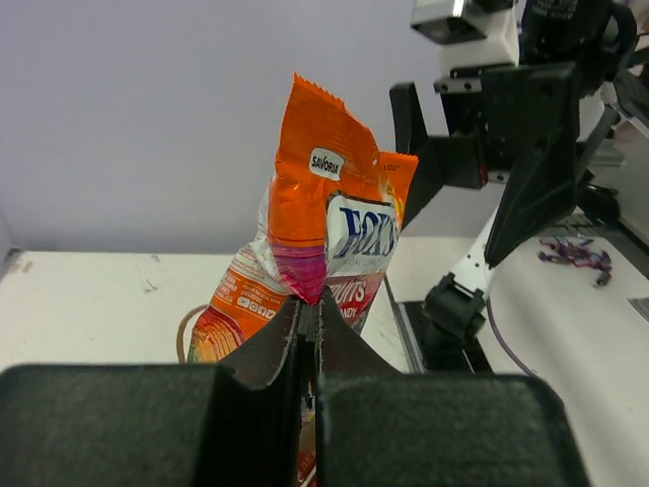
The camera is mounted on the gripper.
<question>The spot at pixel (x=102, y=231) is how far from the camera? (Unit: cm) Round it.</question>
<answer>Approximately 81 cm.</answer>
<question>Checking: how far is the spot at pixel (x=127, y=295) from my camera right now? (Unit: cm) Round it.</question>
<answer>Approximately 70 cm.</answer>
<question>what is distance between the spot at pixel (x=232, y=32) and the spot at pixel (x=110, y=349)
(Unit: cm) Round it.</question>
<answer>Approximately 53 cm.</answer>
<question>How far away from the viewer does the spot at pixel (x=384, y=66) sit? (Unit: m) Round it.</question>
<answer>Approximately 0.67 m.</answer>
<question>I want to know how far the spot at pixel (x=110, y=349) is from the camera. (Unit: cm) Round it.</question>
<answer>Approximately 61 cm.</answer>
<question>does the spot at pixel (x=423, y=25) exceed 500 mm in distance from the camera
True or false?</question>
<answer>False.</answer>
